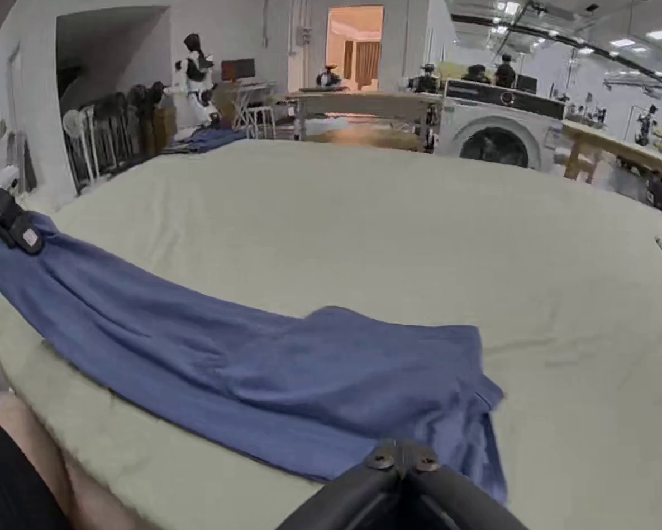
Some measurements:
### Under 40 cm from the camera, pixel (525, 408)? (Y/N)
Y

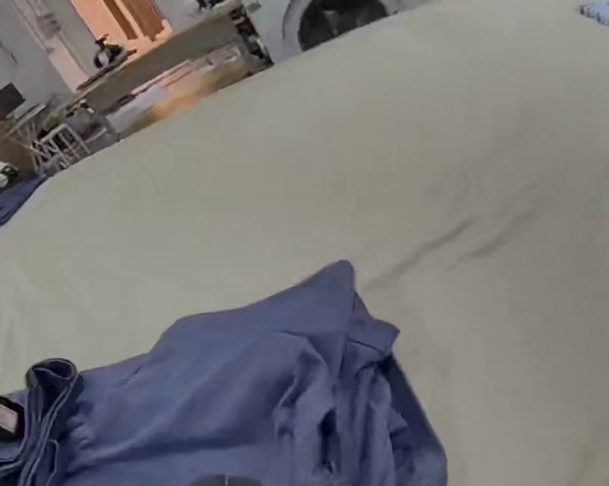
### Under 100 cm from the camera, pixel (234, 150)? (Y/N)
Y

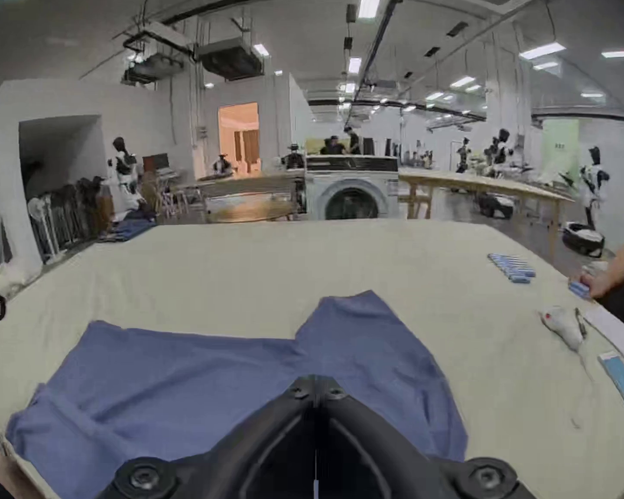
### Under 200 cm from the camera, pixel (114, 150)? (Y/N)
N

